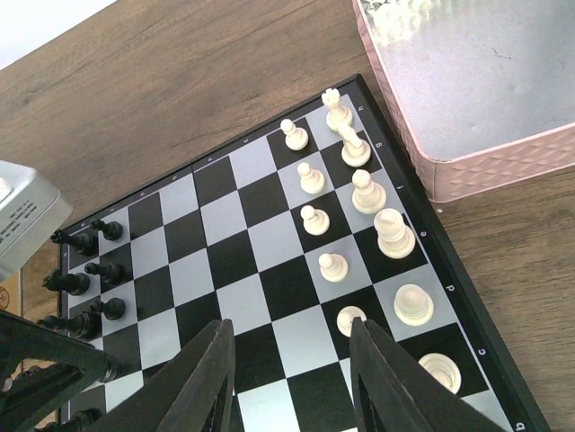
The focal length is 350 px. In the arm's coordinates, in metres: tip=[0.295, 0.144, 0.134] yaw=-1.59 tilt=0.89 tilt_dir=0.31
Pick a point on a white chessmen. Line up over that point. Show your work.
White chessmen: at (368, 198)
Spot straight below the gripper: (369, 352)
Error right in the image ≈ 0.012 m
Error up in the image ≈ 0.079 m
Image right, in the arm's axes = (cos(yaw), sin(yaw)) = (cos(-1.59), sin(-1.59)) = (-0.019, -1.000)
Image up, in the arm's axes = (-sin(yaw), cos(yaw)) = (1.000, -0.019)
Move = error right × image right + error up × image up = 0.012 × (-0.019, -1.000) + 0.079 × (1.000, -0.019) = (0.079, -0.014) m
Target = tip + move = (0.295, 0.144) + (0.079, -0.014) = (0.374, 0.130) m
Length of the move = √(0.079² + (-0.014)²) = 0.080 m
Lined up before moving (within 0.02 m)? 0.080 ≥ 0.02, so no
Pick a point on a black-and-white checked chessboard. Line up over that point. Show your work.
Black-and-white checked chessboard: at (214, 247)
Spot straight below the gripper: (369, 352)
Error right in the image ≈ -0.095 m
Error up in the image ≈ 0.067 m
Image right, in the arm's axes = (cos(yaw), sin(yaw)) = (cos(-1.59), sin(-1.59)) = (-0.019, -1.000)
Image up, in the arm's axes = (-sin(yaw), cos(yaw)) = (1.000, -0.019)
Move = error right × image right + error up × image up = -0.095 × (-0.019, -1.000) + 0.067 × (1.000, -0.019) = (0.069, 0.094) m
Target = tip + move = (0.295, 0.144) + (0.069, 0.094) = (0.364, 0.238) m
Length of the move = √(0.069² + 0.094²) = 0.117 m
Lined up before moving (within 0.02 m)? 0.117 ≥ 0.02, so no
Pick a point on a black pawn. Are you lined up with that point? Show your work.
Black pawn: at (112, 229)
Spot straight below the gripper: (369, 352)
Error right in the image ≈ -0.184 m
Error up in the image ≈ 0.087 m
Image right, in the arm's axes = (cos(yaw), sin(yaw)) = (cos(-1.59), sin(-1.59)) = (-0.019, -1.000)
Image up, in the arm's axes = (-sin(yaw), cos(yaw)) = (1.000, -0.019)
Move = error right × image right + error up × image up = -0.184 × (-0.019, -1.000) + 0.087 × (1.000, -0.019) = (0.090, 0.182) m
Target = tip + move = (0.295, 0.144) + (0.090, 0.182) = (0.385, 0.326) m
Length of the move = √(0.090² + 0.182²) = 0.203 m
Lined up (within 0.02 m)? 0.203 ≥ 0.02, so no
